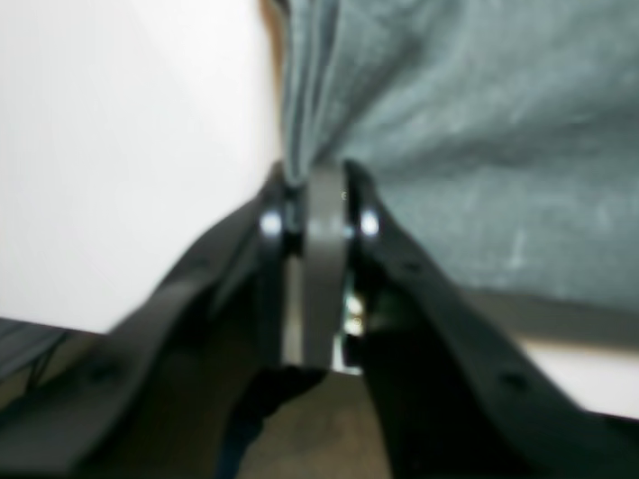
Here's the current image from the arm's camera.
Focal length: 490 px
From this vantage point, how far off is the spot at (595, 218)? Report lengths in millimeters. approximately 144 millimeters
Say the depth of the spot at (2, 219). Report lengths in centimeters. approximately 20.6 centimeters
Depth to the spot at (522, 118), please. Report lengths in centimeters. approximately 14.2 centimeters
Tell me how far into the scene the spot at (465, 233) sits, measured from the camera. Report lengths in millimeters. approximately 149 millimeters
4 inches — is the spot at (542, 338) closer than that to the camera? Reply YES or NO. NO
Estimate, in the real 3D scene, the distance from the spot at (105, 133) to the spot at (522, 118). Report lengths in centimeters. approximately 14.9 centimeters
